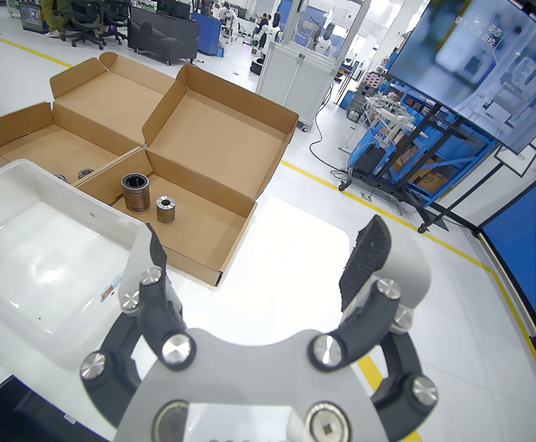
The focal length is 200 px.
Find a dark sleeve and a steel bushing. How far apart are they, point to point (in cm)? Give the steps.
Dark sleeve: pixel (136, 191), depth: about 40.0 cm
Steel bushing: pixel (165, 208), depth: about 41.4 cm
Gap in the image plane: about 6.4 cm
Depth gap = 41.4 - 40.0 = 1.4 cm
Straight-line distance = sqrt(gap in the image plane^2 + depth gap^2) = sqrt(6.4^2 + 1.4^2) = 6.6 cm
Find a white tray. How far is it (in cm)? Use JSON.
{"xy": [63, 235], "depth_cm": 36.0}
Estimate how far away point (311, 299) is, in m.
0.431
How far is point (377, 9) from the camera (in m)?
3.592
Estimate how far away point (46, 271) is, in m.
0.315
